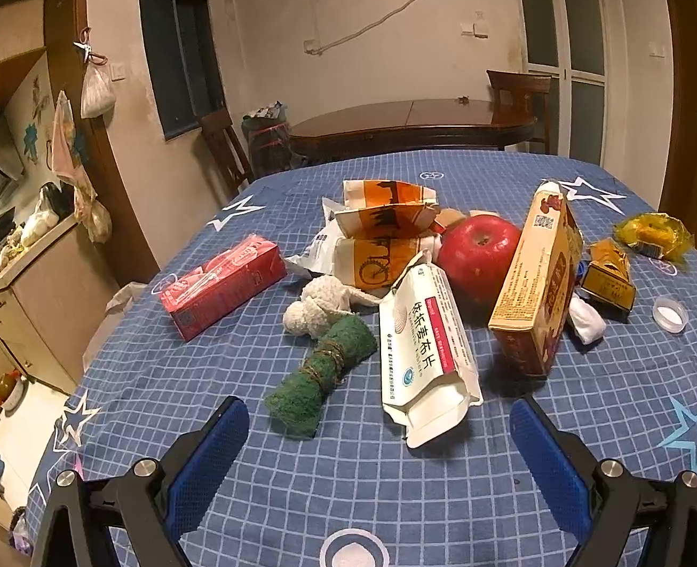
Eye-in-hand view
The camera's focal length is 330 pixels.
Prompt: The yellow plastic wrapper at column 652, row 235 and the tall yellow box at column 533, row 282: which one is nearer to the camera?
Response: the tall yellow box

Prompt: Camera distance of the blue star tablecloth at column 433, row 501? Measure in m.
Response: approx. 0.149m

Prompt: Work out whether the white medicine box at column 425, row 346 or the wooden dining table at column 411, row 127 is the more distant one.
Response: the wooden dining table

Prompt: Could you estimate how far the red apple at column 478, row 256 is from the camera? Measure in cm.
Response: approx. 24.0cm

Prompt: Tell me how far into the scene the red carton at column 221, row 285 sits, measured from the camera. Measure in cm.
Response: approx. 31.9cm

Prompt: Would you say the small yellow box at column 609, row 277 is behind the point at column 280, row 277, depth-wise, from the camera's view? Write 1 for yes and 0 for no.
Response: 0

